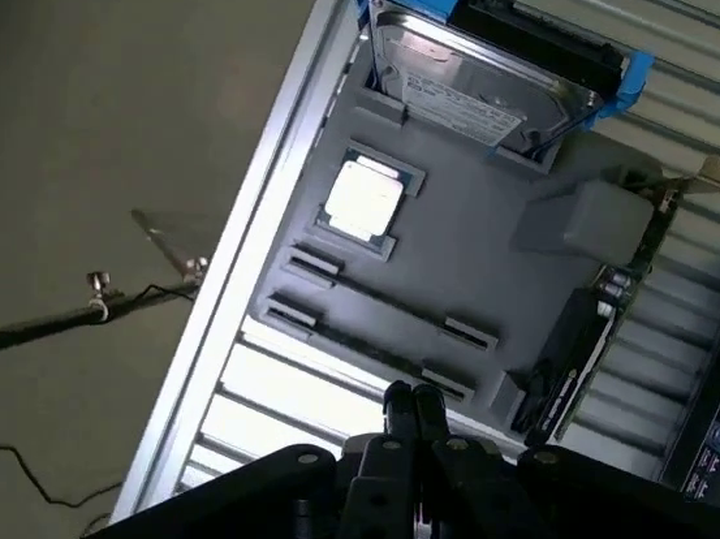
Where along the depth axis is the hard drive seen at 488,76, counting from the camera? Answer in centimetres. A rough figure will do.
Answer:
around 20 centimetres
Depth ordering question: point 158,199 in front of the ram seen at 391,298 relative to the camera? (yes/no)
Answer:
no
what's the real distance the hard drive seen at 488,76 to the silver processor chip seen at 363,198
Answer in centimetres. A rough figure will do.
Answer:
around 14 centimetres
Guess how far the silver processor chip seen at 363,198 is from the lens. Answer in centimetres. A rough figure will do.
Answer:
around 33 centimetres
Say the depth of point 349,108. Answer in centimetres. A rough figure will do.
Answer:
around 34 centimetres
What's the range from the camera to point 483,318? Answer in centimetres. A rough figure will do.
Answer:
around 34 centimetres
